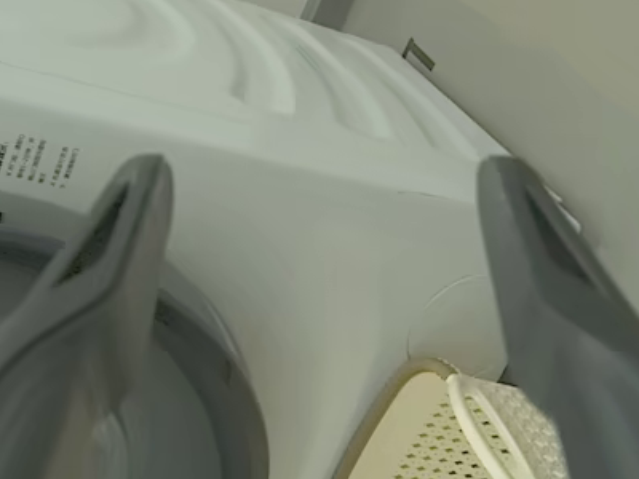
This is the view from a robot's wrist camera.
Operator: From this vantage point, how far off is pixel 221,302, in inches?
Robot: Around 21.6 in.
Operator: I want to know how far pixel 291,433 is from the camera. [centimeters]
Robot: Around 63.0 cm.
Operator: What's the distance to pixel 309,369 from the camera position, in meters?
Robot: Around 0.603 m.
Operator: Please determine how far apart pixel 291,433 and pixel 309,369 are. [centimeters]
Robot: Around 6.2 cm.
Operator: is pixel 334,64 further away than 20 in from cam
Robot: Yes.
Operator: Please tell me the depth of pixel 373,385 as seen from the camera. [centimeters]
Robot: Around 63.2 cm.
